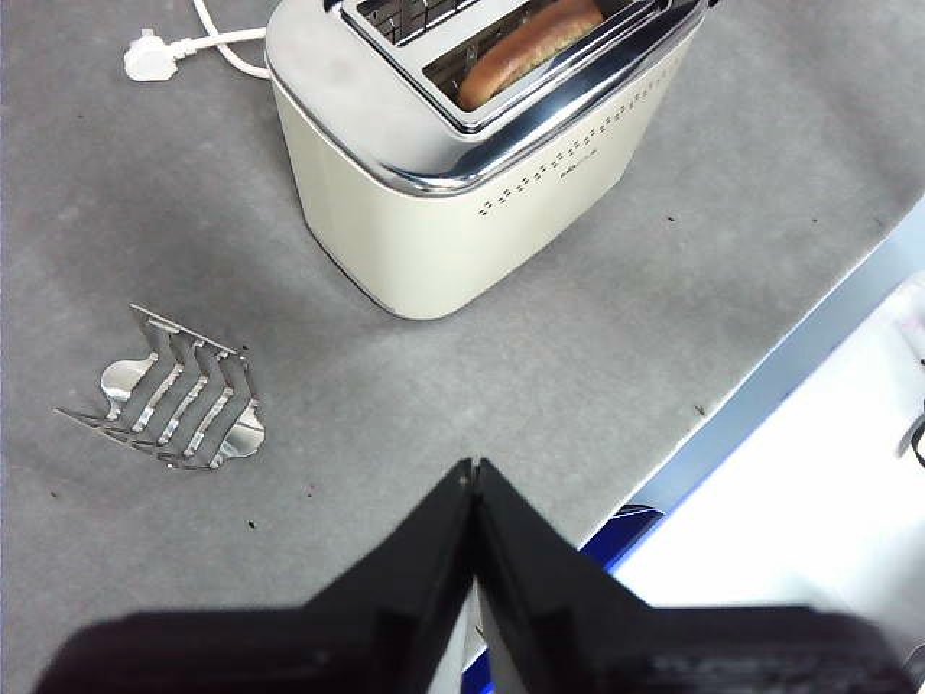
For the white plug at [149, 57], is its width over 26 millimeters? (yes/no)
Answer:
yes
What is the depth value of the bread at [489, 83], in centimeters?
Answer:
Around 33.7 centimeters.
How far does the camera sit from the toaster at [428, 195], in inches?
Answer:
That's 12.7 inches.
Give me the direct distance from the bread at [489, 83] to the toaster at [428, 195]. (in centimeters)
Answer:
The distance is about 6.9 centimeters.
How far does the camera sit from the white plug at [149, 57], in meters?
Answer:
0.522 meters or so.
